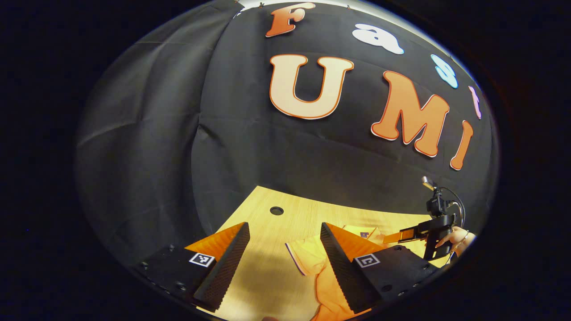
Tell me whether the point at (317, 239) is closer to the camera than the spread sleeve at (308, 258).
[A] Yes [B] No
B

